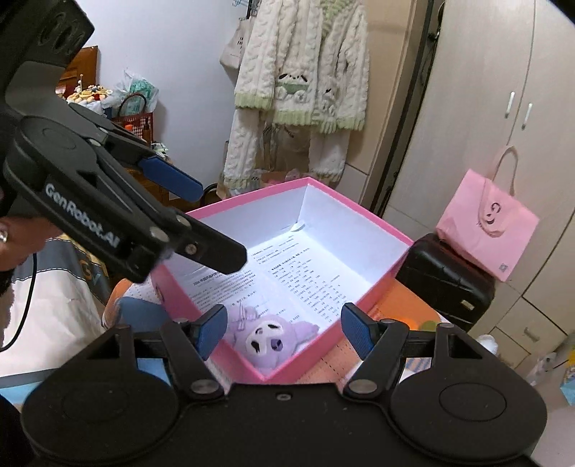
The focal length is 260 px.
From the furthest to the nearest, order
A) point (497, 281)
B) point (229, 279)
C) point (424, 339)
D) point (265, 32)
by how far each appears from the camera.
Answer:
1. point (497, 281)
2. point (265, 32)
3. point (229, 279)
4. point (424, 339)

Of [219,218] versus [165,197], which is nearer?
[219,218]

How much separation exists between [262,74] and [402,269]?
2.625ft

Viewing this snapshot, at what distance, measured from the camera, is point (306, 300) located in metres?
0.37

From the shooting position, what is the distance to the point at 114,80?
880 mm

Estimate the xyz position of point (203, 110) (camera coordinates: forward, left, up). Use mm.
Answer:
(1285, 436, 760)

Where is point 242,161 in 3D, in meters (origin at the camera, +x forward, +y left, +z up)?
(0.974, 0.153, 0.331)

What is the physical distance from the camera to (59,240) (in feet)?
2.14

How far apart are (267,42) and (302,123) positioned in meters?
0.32

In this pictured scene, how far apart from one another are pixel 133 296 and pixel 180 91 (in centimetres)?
124.2

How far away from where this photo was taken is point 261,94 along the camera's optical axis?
76.0 cm

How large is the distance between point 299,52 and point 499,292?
116.1 centimetres

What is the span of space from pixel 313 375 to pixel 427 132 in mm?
919

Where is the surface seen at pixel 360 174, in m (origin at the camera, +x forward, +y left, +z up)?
(1.201, -0.365, 0.354)

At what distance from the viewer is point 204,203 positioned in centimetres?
165.1

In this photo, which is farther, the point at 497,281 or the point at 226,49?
the point at 226,49

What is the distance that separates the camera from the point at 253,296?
0.35 metres

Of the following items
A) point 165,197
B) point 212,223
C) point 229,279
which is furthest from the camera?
point 165,197

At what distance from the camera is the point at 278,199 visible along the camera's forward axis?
1.308 feet

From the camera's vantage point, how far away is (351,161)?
1210 mm

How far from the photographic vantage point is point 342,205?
0.40 metres

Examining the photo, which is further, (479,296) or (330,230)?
(479,296)

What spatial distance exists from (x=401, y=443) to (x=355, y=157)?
4.207 feet
